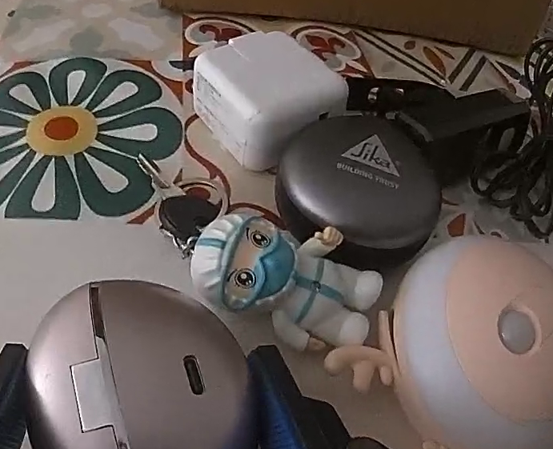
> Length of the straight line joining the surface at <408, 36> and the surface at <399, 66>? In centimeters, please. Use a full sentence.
As the crow flies, the surface at <408, 36> to the surface at <399, 66> is 3.8 centimeters.
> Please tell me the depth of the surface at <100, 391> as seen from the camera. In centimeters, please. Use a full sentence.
Looking through the camera, the surface at <100, 391> is about 8.6 centimeters away.
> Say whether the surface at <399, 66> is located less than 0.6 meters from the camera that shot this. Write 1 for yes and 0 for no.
1
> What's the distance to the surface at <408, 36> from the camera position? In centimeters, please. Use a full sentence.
From where the picture was taken, the surface at <408, 36> is about 26.2 centimeters away.
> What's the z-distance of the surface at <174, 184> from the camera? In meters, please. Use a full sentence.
Along the camera's viewing axis, the surface at <174, 184> is 0.163 meters out.
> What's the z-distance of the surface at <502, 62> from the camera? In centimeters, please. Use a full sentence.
Measured from the camera, the surface at <502, 62> is 27.2 centimeters away.
